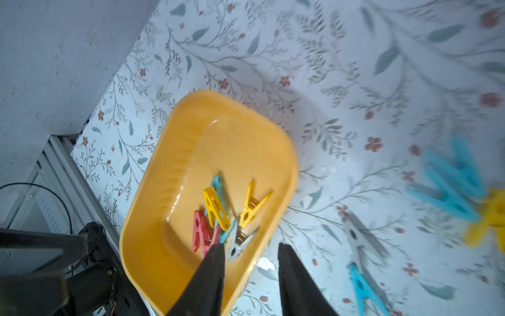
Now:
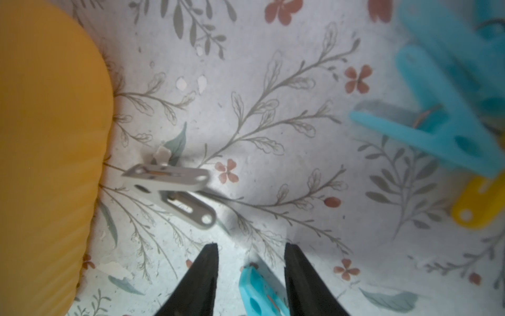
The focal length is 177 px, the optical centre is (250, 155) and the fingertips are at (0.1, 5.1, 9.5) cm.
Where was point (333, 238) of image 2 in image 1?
[401, 250]
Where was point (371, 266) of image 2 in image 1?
[425, 268]
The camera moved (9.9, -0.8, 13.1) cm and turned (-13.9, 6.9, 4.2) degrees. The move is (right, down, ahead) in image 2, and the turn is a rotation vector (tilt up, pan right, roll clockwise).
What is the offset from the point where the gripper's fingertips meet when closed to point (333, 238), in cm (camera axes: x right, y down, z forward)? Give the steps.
Same point in image 1: (401, 250)
Lens distortion: small, but non-square pixels can throw off triangulation
Depth by eye ~ 9.7 cm
Right of the camera ~ 4.6 cm
Down from the camera ~ 4.3 cm
From the fingertips = (right, down, depth) - fingertips = (4.6, 4.3, 9.7) - (0.1, 5.1, 9.5) = (4.5, -0.8, 0.2) cm
Between the fingers? maybe
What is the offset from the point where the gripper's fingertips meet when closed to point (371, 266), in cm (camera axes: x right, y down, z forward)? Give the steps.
Same point in image 1: (425, 268)
Lens distortion: small, but non-square pixels can throw off triangulation
Depth by eye ~ 9.6 cm
Right of the camera ~ 6.6 cm
Down from the camera ~ 5.6 cm
From the fingertips = (right, down, depth) - fingertips = (6.6, 5.6, 9.6) - (0.1, 5.1, 9.5) = (6.5, 0.5, 0.1) cm
Between the fingers? no
